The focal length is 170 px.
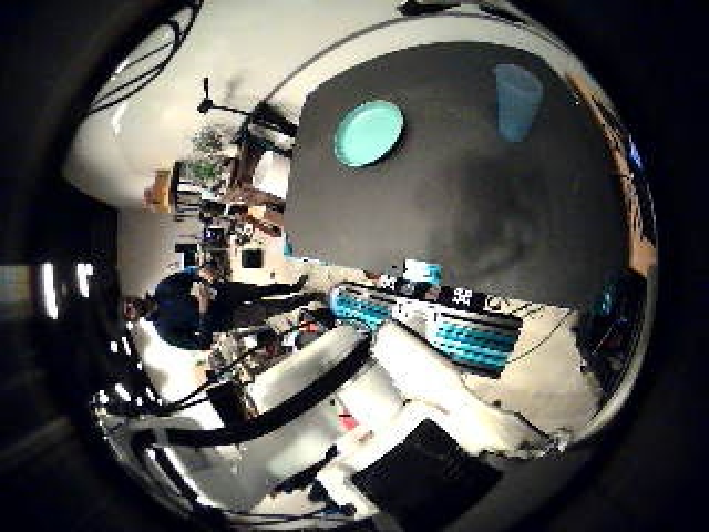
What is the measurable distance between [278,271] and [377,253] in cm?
230.1

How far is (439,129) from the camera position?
0.33 meters

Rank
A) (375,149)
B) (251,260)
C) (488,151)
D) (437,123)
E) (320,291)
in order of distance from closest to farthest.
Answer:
(488,151), (437,123), (375,149), (320,291), (251,260)

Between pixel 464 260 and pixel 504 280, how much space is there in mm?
98

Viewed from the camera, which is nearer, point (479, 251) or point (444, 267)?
point (479, 251)

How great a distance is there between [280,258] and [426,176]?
2355 millimetres

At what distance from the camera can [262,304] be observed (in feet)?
4.55

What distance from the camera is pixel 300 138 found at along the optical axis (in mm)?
678

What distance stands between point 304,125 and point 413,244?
778 mm

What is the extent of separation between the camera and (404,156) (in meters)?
0.40

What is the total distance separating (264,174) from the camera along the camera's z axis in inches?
46.12

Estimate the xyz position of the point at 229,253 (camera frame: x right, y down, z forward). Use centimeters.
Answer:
(-345.4, -22.3, 407.7)

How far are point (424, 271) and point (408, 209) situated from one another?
15.7cm

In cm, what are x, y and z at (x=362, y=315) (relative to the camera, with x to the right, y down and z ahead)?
(3.1, 19.3, 59.0)

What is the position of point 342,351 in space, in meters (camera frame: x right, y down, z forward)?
(-0.017, 0.139, 0.246)

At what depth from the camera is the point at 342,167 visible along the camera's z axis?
0.53 meters

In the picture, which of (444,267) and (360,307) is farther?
(360,307)

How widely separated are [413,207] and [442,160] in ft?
0.45

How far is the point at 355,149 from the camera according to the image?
0.48 metres

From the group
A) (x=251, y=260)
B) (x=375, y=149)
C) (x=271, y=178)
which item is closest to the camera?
(x=375, y=149)

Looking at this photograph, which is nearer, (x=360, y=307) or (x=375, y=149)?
(x=375, y=149)

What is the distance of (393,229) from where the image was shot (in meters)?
0.43

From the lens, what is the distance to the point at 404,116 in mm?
386
